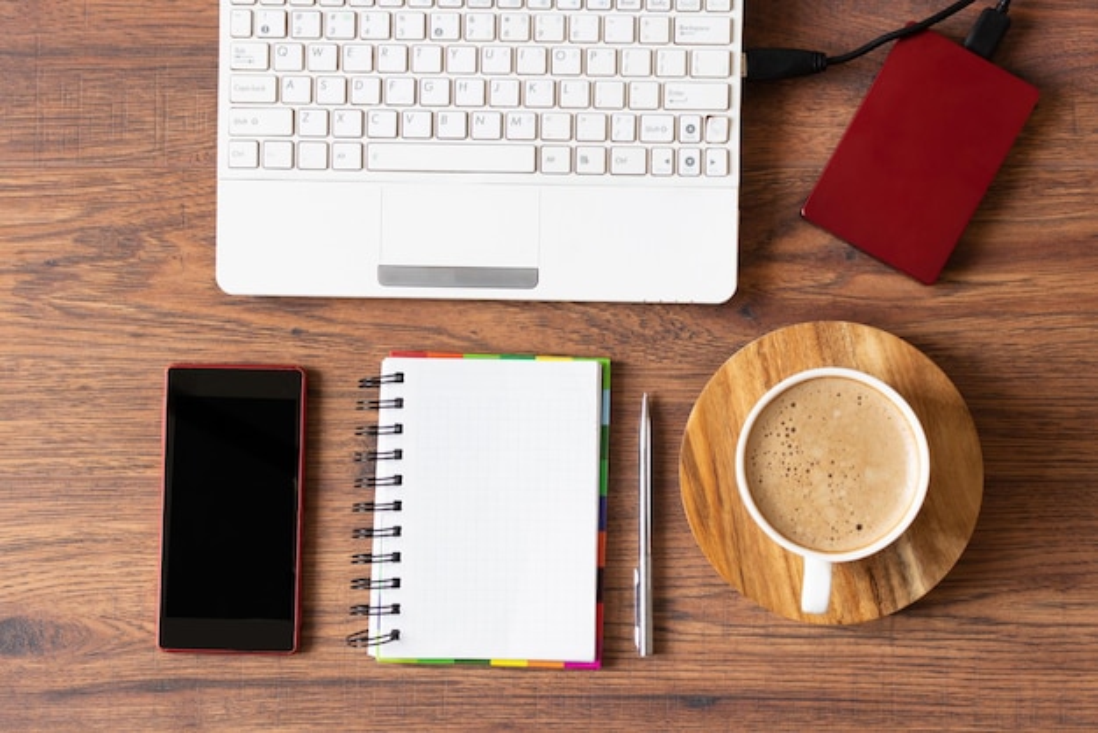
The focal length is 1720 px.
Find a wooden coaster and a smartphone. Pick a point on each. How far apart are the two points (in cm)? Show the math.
Wooden coaster: at (763, 553), depth ≈ 86.0 cm
Smartphone: at (232, 509), depth ≈ 87.4 cm
Offset across the image ≈ 26.9 cm
Depth offset = 87.4 - 86.0 = 1.4 cm
Distance = sqrt(offset across the image^2 + depth offset^2) = sqrt(26.9^2 + 1.4^2) = 26.9 cm
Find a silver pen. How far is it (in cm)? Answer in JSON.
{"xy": [644, 537], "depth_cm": 87.5}
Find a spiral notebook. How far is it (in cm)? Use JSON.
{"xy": [484, 511], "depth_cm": 87.5}
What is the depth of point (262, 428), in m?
0.877
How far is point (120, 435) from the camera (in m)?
0.888
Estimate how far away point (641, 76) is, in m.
0.867
